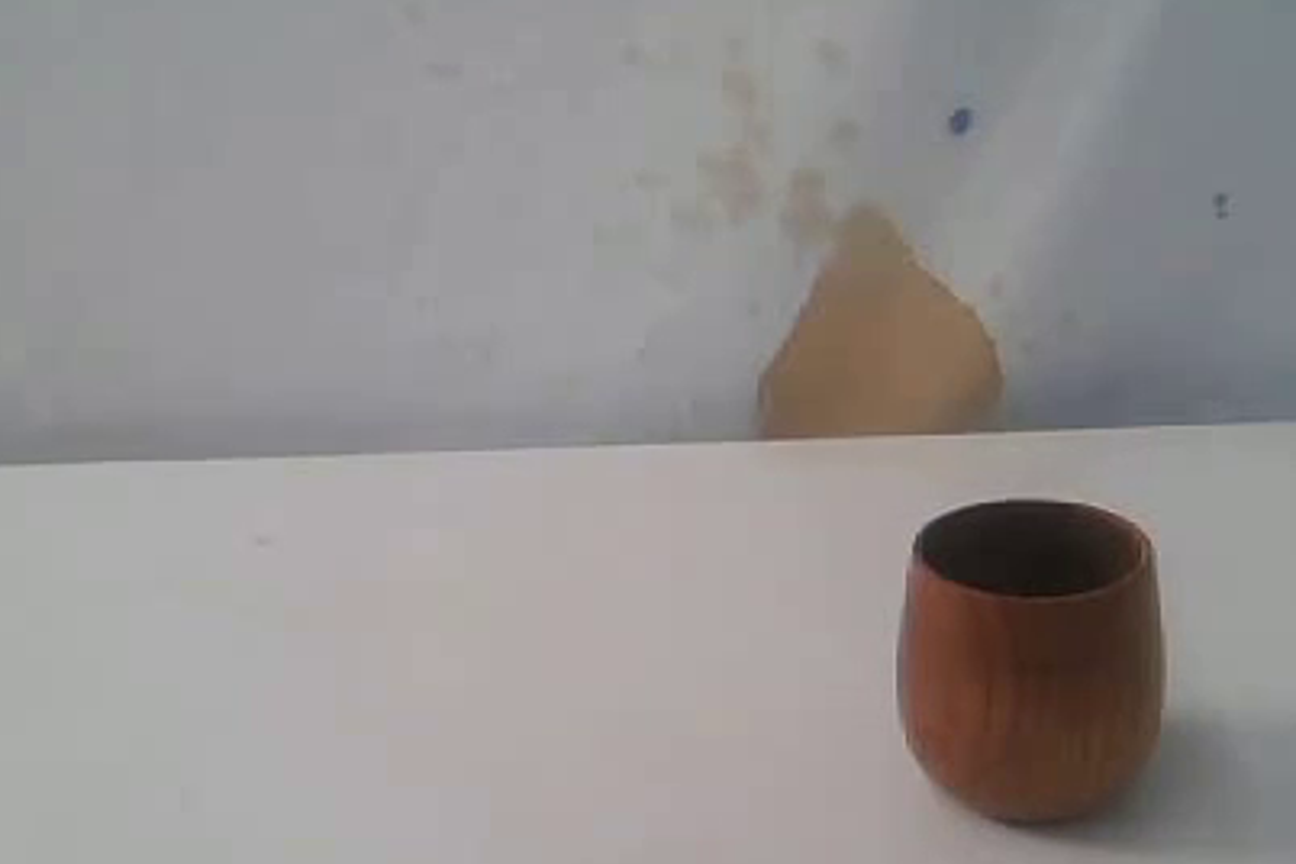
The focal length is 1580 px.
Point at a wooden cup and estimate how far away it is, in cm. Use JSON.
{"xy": [1026, 656], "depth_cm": 41.3}
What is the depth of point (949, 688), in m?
0.431
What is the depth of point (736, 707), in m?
0.513
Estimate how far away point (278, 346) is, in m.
0.717
